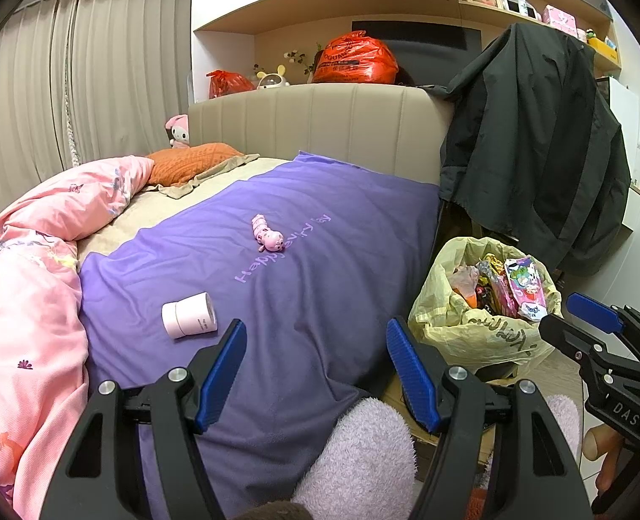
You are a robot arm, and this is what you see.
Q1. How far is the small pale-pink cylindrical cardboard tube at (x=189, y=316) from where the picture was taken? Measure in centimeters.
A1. Close to 29.0 cm.

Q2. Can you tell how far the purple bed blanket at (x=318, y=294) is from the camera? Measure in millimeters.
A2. I'd estimate 366 mm.

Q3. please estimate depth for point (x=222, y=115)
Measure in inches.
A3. 44.9 in from the camera.

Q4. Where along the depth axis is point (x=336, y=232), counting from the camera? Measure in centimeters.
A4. Its depth is about 51.9 cm.

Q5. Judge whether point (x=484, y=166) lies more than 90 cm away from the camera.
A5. no

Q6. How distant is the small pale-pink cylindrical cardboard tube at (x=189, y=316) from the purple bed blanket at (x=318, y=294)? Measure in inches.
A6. About 7.0 in apart.

